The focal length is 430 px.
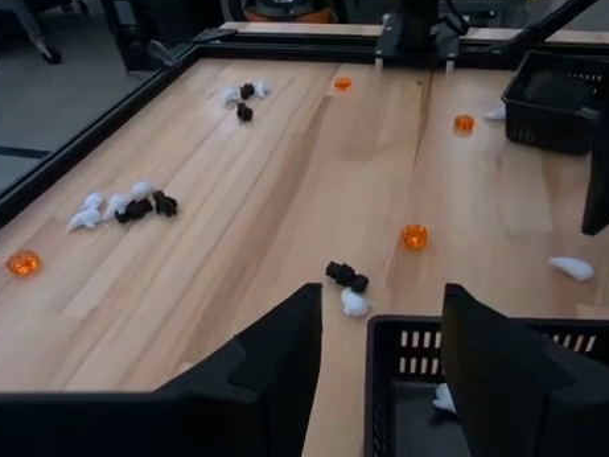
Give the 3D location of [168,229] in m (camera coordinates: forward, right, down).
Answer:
(0.417, -0.128, 0.001)

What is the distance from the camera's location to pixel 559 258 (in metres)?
0.334

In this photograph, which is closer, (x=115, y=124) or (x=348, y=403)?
(x=348, y=403)

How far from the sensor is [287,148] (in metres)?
0.502

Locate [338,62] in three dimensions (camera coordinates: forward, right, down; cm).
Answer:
(67.6, 5.5, -26.2)

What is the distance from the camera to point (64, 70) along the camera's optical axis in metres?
3.156

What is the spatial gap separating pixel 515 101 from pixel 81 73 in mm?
3297

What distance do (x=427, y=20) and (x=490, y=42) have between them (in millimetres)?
108

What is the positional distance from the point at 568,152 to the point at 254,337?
0.473 m

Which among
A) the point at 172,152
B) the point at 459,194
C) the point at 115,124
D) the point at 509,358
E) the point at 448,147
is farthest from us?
the point at 115,124

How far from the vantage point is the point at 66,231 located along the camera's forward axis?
1.412 feet

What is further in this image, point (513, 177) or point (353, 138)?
point (353, 138)

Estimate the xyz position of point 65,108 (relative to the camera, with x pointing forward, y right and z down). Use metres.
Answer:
(2.694, -1.427, -0.717)

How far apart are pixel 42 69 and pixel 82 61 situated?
26.4 centimetres

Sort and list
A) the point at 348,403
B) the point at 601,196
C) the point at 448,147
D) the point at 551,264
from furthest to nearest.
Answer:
the point at 448,147 → the point at 551,264 → the point at 601,196 → the point at 348,403

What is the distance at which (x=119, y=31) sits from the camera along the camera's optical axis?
9.527 ft

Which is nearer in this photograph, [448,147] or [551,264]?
[551,264]

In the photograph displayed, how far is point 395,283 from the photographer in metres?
0.335

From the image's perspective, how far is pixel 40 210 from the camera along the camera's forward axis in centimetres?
46.1

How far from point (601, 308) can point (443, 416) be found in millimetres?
152

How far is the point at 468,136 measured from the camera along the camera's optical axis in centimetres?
48.3

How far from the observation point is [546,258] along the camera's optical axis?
1.104ft

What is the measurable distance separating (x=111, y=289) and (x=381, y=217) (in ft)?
0.786
